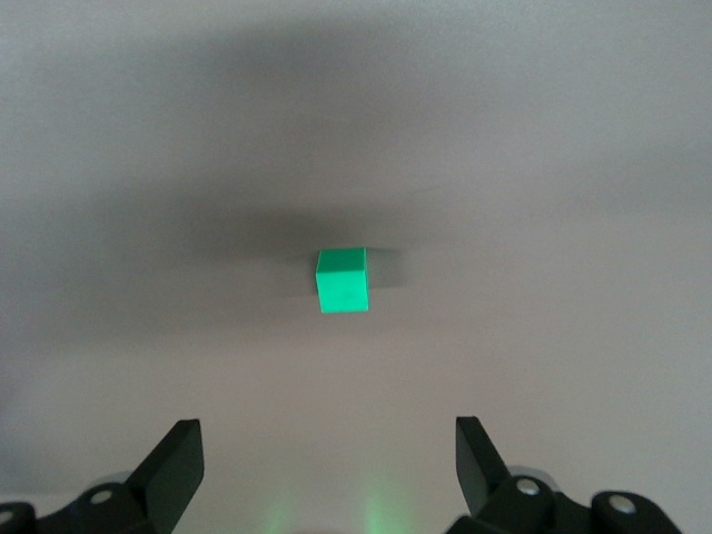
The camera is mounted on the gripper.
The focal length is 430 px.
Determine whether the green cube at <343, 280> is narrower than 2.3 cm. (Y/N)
N
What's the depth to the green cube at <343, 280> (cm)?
31.1 cm
